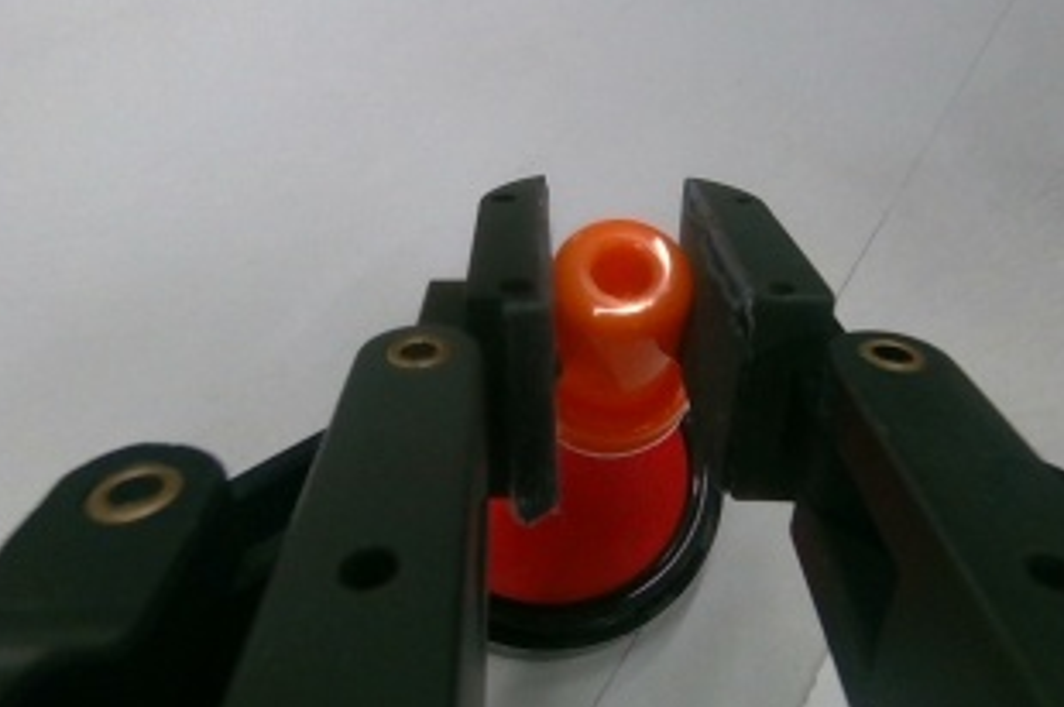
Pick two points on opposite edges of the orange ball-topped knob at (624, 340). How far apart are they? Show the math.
True span: about 3.3 cm
Opposite edges: (624, 221), (624, 451)
Span in the image = 451 - 221 = 230 px
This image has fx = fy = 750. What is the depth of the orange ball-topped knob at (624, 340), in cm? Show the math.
Distance = focal length * true span / span in the image = 750 * 3.3 / 230 = 10.8 cm
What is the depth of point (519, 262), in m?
0.08
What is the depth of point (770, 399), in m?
0.08
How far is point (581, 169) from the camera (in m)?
0.20
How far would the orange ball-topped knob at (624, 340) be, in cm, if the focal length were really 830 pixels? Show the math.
Distance = focal length * true span / span in the image = 830 * 3.3 / 230 = 11.9 cm
